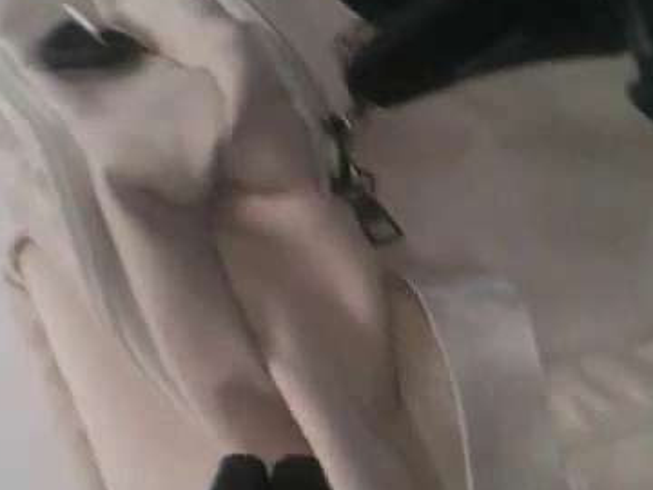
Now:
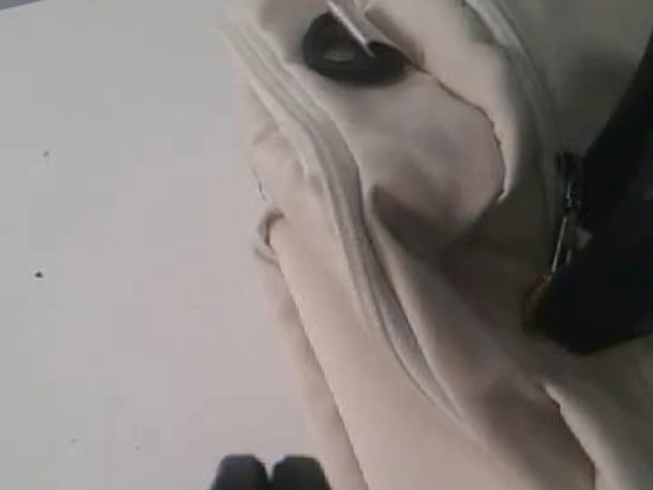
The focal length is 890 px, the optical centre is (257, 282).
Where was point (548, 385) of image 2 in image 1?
[261, 386]
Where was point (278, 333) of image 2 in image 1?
[29, 358]
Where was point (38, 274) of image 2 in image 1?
out of view
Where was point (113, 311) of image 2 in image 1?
out of view
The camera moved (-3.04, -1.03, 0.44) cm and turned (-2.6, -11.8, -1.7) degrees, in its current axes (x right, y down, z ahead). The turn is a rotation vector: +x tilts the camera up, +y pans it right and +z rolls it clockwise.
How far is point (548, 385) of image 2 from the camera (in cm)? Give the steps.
In image 1: (261, 386)
Lens distortion: small
Without the rotation = (261, 386) rotated by (2.6, 11.8, 1.7) degrees = (444, 350)
Disparity in x = 444 - 548 = -104 px
Pixels from centre = 444 - 257 = 187 px
Depth = (focal length * move right - pixels from centre * move ahead) / disparity = (890 * (-3.04) - 187 * 0.44) / (-104) = (-2705.6 - 82.28) / (-104) = -2787.88 / (-104) = 26.8 cm
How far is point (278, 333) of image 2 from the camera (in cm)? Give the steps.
In image 1: (29, 358)
Lens distortion: small
Without the rotation = (29, 358) rotated by (2.6, 11.8, 1.7) degrees = (216, 312)
Disparity in x = 216 - 278 = -62 px
Pixels from centre = 216 - 257 = -41 px
Depth = (focal length * move right - pixels from centre * move ahead) / disparity = (890 * (-3.04) - (-41) * 0.44) / (-62) = (-2705.6 - (-18.04)) / (-62) = -2687.56 / (-62) = 43.3 cm
